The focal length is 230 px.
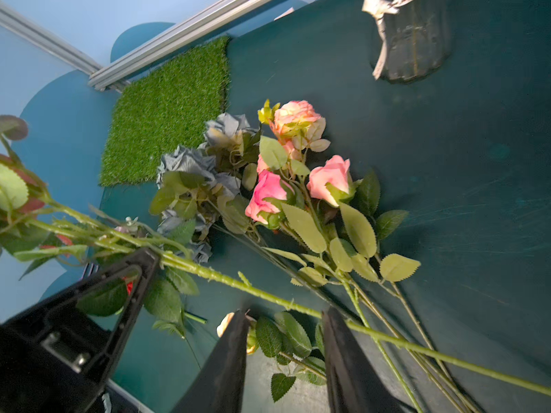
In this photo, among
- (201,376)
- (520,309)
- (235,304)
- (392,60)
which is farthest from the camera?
(235,304)

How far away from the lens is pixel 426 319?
255 millimetres

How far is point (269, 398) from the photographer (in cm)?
32.4

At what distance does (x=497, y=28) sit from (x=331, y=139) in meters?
0.23

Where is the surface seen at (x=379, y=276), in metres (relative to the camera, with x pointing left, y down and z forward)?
(-0.130, 0.080, 0.288)

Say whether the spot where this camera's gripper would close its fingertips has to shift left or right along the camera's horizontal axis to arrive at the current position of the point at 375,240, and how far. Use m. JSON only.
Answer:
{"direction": "right", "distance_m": 0.113}

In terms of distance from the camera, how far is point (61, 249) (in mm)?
147

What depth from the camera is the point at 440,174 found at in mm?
274

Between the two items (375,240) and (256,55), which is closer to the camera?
(375,240)

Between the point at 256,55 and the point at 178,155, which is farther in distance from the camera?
the point at 256,55

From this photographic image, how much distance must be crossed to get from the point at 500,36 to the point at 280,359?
466mm

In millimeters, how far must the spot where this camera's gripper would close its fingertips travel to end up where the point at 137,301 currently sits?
116

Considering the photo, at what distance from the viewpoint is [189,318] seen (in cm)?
42.8

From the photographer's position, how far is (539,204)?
22.6 centimetres

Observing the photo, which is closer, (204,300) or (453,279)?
(453,279)

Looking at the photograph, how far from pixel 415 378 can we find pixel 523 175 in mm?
230

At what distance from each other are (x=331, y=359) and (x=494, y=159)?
0.30 meters

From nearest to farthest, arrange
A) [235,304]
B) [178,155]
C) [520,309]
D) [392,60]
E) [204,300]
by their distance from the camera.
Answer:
[520,309] → [392,60] → [178,155] → [235,304] → [204,300]

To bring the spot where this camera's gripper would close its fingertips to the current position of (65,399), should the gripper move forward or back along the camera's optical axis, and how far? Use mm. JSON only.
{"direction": "forward", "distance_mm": 27}

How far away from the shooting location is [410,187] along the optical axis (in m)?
0.29

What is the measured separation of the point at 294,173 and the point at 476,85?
0.804ft

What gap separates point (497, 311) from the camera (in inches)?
8.96

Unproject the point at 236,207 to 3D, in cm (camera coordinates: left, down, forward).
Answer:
(6.4, 0.0, 38.6)

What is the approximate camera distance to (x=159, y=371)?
0.44m

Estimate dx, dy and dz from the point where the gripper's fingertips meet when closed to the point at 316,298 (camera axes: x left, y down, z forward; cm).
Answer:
(-4.9, 6.9, 22.3)

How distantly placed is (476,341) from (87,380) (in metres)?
0.32

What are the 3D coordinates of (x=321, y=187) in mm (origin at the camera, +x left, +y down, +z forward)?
(-61, -24, 300)
